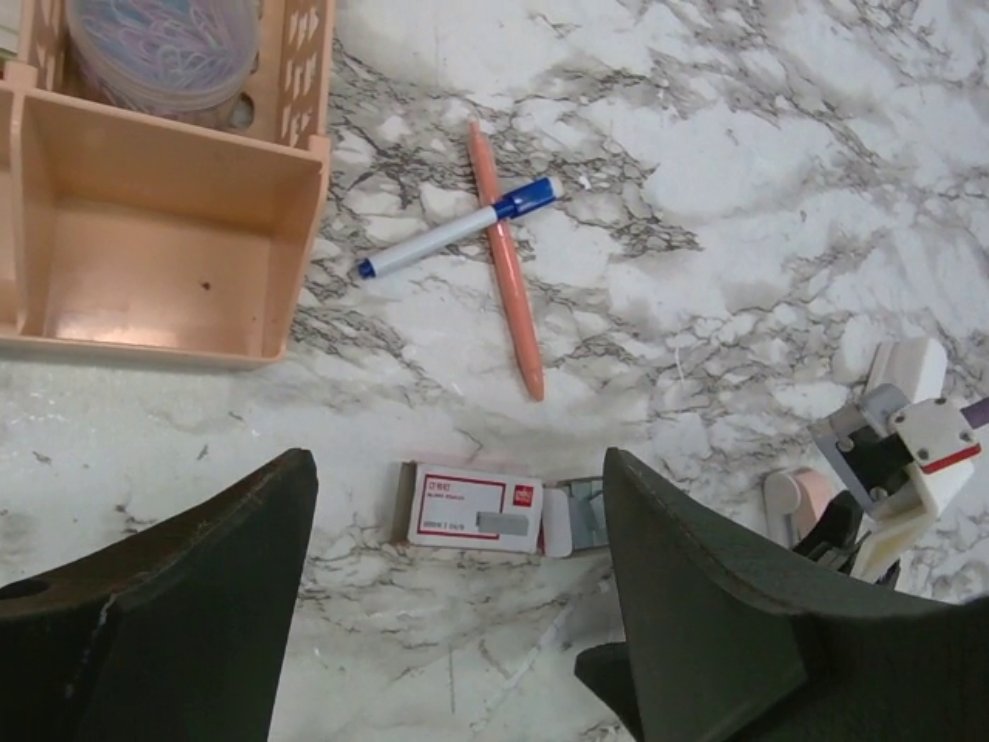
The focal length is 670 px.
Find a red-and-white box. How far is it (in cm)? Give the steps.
Pixel: (476, 509)
Edge pixels: (467, 547), (474, 471)
Size in pixels = √((474 - 467)² + (547 - 471)²) = 76 px
Actual size ≈ 3.5 cm
Distance = focal length × actual size / size in pixels = 670 × 3.5 / 76 = 30.9 cm
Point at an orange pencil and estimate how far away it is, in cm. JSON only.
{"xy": [481, 153], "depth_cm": 33.2}
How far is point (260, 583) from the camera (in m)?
0.11
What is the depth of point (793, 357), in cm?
44.6
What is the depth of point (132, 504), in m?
0.26
